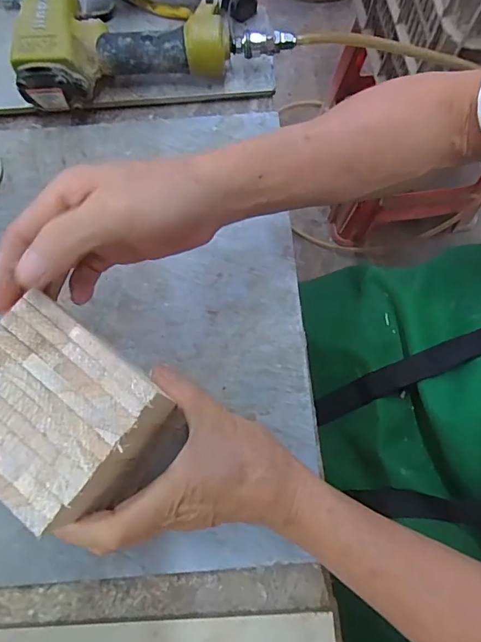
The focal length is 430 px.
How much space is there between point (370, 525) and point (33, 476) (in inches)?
8.00

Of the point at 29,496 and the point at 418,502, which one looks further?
the point at 418,502

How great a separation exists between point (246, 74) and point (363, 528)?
1.373 ft

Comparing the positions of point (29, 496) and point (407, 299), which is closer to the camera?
point (29, 496)

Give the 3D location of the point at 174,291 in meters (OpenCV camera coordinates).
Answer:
(-0.058, -0.027, 0.384)

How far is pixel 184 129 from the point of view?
42.2cm

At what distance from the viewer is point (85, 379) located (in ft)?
0.719

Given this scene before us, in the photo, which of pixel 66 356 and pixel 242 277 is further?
pixel 242 277

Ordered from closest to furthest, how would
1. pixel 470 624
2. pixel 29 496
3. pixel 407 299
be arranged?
pixel 29 496 → pixel 470 624 → pixel 407 299

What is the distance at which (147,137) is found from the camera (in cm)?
42.2

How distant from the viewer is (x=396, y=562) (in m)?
0.276

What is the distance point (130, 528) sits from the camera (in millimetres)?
248

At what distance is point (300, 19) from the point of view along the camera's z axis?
133.0 centimetres

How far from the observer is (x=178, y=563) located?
33.4 cm

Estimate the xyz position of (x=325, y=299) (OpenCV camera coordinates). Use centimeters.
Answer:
(9.3, -2.4, 46.9)

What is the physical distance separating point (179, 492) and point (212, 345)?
0.138 metres

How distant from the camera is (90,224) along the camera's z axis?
0.690ft

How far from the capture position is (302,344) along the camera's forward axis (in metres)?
0.371

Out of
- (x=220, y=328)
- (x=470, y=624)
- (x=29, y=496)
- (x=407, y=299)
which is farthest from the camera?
(x=407, y=299)

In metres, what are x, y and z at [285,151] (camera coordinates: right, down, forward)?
(0.028, -0.106, 0.261)

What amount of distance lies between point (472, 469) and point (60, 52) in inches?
19.71

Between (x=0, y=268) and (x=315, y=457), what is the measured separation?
0.847 ft

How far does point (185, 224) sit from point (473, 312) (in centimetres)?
28.6
